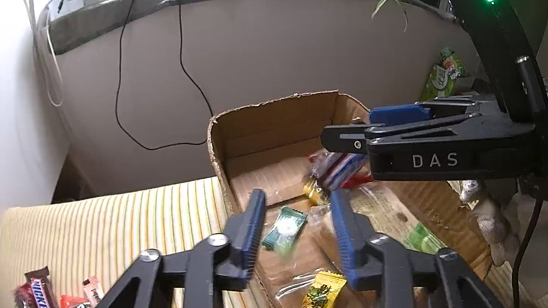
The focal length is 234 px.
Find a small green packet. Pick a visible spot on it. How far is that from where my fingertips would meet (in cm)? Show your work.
Where the fingertips would meet: at (298, 195), depth ~ 13.1 cm
Small green packet: at (284, 227), depth ~ 20.4 cm
Forward = object depth - fingertip depth = 20.4 - 13.1 = 7.3 cm
Right of the fingertips ~ -1.3 cm
Down from the fingertips ~ 5.1 cm
Total distance = sqrt(forward**2 + right**2 + down**2) = sqrt(7.3**2 + (-1.3)**2 + 5.1**2) = 9.0 cm
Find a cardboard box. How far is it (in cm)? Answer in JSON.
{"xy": [264, 126], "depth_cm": 26.8}
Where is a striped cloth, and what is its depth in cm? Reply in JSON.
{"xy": [113, 224], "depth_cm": 17.4}
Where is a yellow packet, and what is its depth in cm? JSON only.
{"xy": [320, 299], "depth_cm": 14.1}
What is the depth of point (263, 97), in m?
0.570
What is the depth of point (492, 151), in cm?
7.1
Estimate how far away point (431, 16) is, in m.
0.603
